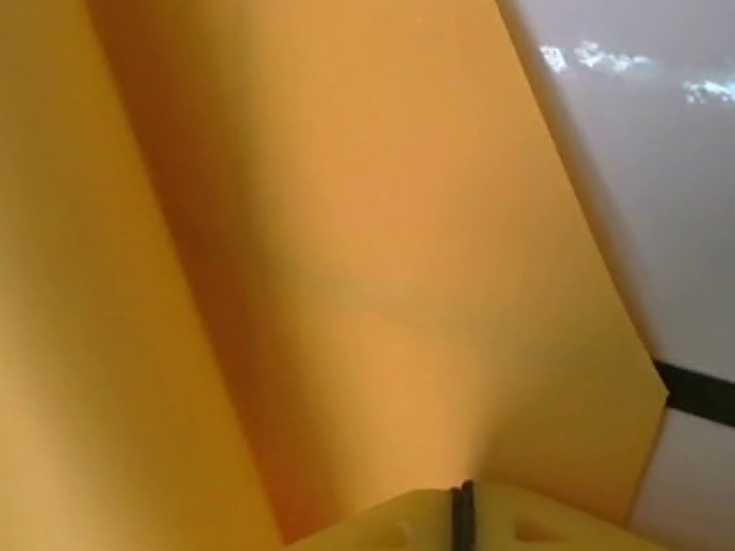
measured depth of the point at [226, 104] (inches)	4.5
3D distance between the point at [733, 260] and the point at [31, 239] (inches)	2.6
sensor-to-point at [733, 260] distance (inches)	2.8
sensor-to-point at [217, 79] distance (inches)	4.5
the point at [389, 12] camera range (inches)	3.6
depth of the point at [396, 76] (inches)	3.7
